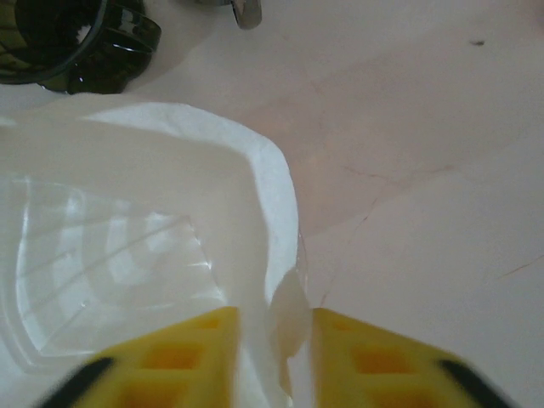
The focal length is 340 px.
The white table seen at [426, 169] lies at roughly 0.263 m from the camera.
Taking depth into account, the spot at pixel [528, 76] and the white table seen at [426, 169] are 0.105 m apart.
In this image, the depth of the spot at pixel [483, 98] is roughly 0.258 m.
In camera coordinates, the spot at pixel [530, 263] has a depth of 0.273 m.
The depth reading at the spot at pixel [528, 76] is 0.257 m.
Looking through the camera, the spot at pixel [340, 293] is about 0.272 m away.
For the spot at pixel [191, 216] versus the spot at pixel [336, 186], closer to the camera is the spot at pixel [191, 216].
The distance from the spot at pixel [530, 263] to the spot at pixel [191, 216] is 0.280 m.
